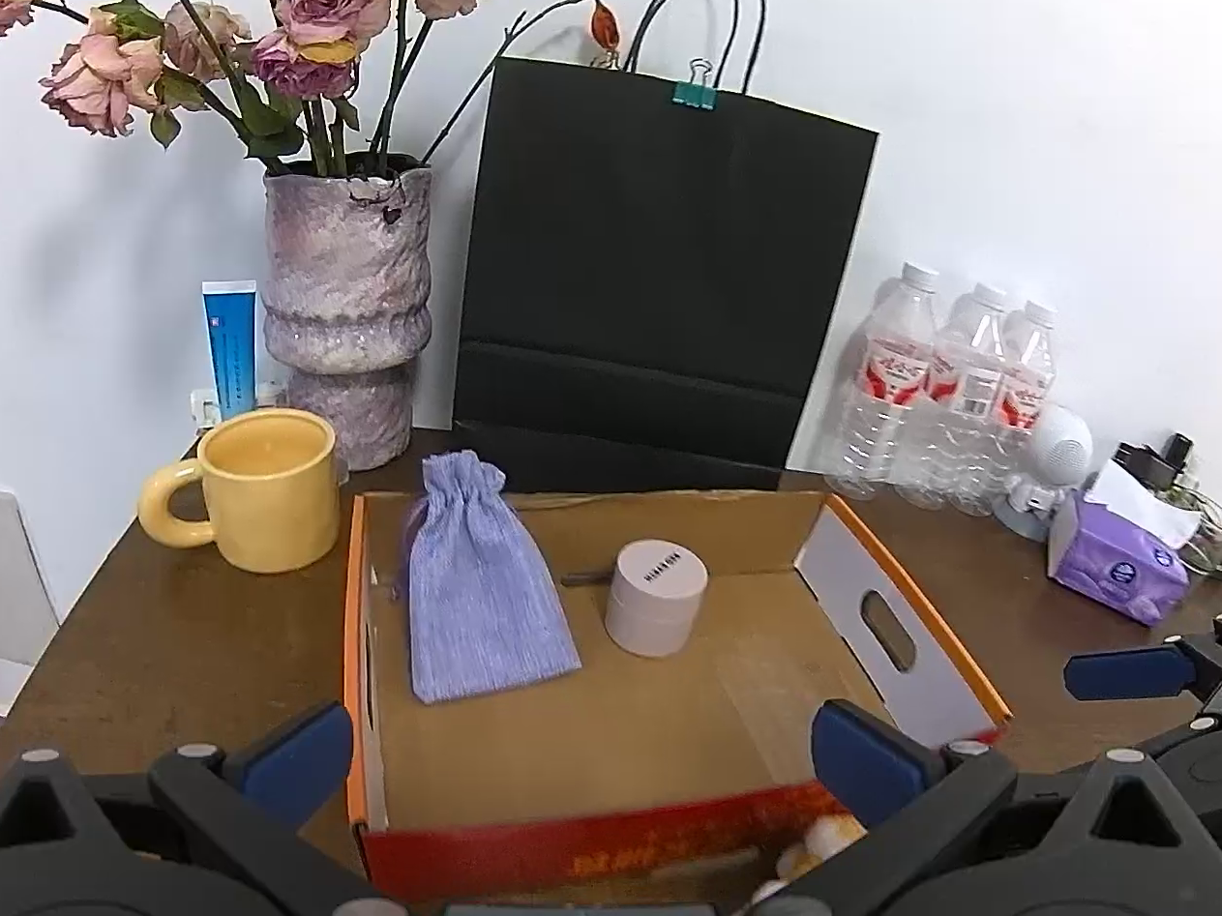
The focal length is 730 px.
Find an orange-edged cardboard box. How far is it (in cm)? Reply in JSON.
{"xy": [614, 767], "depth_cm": 37.1}
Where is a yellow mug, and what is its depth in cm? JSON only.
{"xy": [253, 458], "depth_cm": 47.7}
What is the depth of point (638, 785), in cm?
36.3
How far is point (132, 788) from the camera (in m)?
0.08
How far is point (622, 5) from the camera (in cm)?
44.8
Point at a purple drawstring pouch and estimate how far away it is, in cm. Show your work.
Pixel: (485, 614)
Edge pixels: (446, 454), (499, 690)
Size in pixels = √((499 − 446)² + (690 − 454)²) = 242 px
Real size ≈ 13.5 cm
Depth = focal length × real size / size in pixels = 730 × 13.5 / 242 = 40.7 cm
